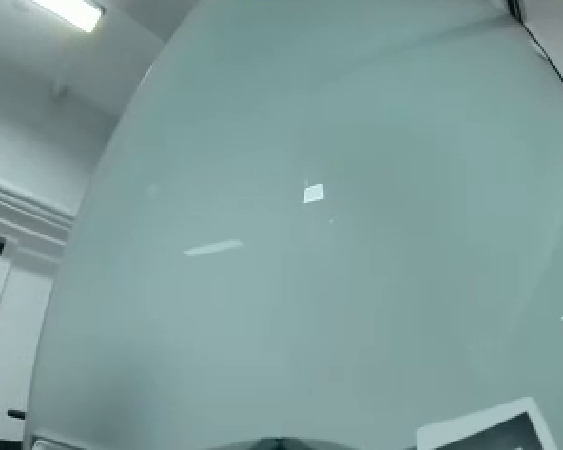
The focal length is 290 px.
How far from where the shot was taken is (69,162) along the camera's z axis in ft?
7.963

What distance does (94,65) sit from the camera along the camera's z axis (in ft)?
7.585

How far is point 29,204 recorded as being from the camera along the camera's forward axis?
1.946 m

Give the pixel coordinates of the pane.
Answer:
(343, 257)

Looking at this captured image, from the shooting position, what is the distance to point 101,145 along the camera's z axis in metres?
2.743

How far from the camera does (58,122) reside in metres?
2.408

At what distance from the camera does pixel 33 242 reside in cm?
209.4

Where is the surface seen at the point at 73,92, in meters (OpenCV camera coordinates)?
(-2.034, -1.441, 2.532)

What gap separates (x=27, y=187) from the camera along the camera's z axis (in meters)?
2.063

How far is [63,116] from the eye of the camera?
2.461m
